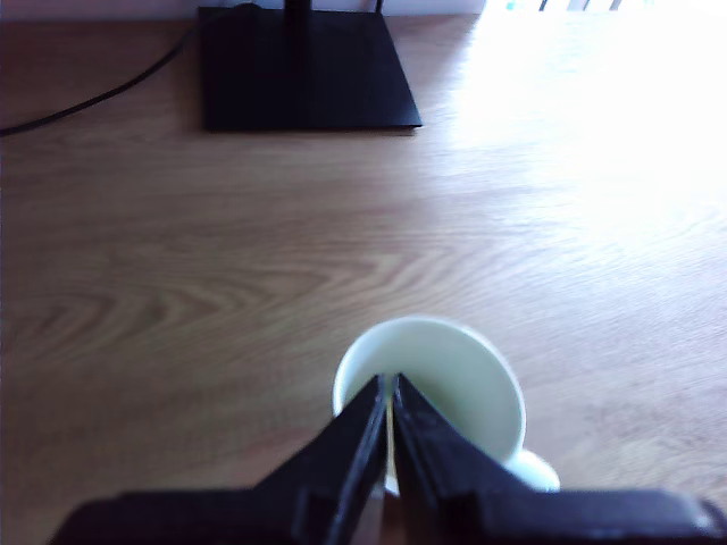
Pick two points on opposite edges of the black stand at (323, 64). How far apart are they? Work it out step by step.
Actual size ≈ 17.0 cm
Opposite edges: (201, 66), (398, 63)
Size in pixels = √((398 - 201)² + (66 - 63)²) = 197 px
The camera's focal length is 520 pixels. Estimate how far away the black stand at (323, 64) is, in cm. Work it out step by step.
Distance = focal length × actual size / size in pixels = 520 × 17.0 / 197 = 44.9 cm
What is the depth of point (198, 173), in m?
0.363
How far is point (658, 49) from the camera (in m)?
0.556
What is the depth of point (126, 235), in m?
0.325
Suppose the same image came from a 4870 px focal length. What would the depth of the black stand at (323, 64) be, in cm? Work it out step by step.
Distance = focal length × actual size / size in pixels = 4870 × 17.0 / 197 = 420.3 cm
